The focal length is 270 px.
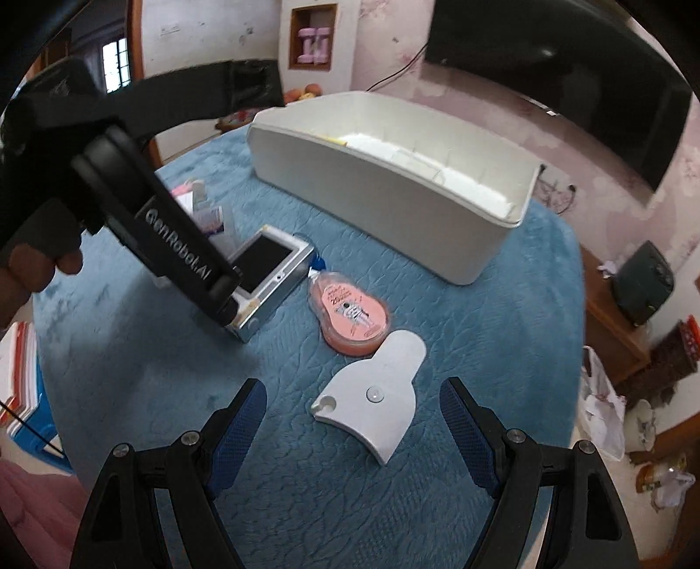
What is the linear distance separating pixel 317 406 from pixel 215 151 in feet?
1.434

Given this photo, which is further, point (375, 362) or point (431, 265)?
point (431, 265)

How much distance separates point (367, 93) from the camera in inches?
13.44

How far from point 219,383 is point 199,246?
10.4cm

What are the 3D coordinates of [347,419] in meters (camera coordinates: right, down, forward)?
(-0.004, 0.060, 0.139)

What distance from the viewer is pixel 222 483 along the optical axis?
2.47 inches

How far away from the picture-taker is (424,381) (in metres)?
0.174

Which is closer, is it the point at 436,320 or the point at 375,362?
the point at 375,362

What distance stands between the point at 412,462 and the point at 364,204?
203 millimetres

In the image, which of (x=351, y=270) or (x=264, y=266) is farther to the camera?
(x=351, y=270)

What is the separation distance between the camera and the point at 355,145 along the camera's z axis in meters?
0.376

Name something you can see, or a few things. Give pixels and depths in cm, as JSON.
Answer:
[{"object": "long white plastic bin", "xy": [394, 206], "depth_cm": 20.4}]

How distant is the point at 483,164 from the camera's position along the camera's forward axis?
12.54 inches

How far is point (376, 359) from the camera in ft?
0.530

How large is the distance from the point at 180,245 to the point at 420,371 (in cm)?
16.0

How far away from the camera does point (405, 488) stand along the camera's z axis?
13.3cm

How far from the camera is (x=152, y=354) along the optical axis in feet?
0.534

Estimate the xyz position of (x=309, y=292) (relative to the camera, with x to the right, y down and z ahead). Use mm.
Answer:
(-33, -12, 195)
